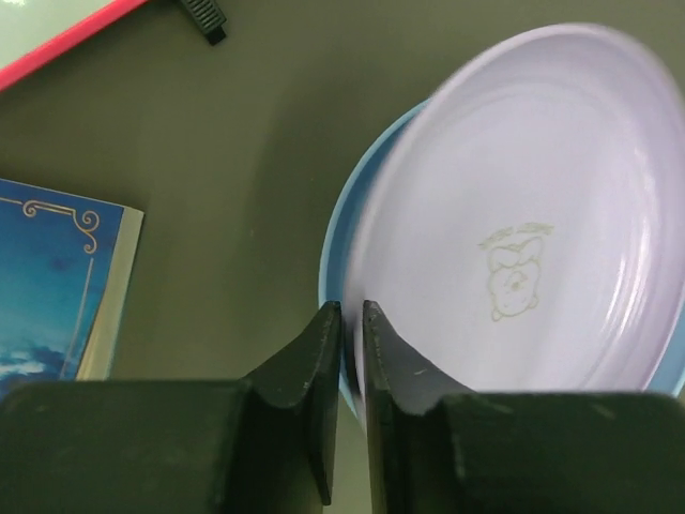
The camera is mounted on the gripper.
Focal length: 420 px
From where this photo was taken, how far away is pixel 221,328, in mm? 205 millimeters.
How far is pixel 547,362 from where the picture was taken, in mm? 200 millimeters.
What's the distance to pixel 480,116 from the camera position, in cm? 14.7 centimeters.
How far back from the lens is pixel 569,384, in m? 0.205 meters.
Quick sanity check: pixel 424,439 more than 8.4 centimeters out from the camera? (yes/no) No.
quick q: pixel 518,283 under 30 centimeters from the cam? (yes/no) Yes.
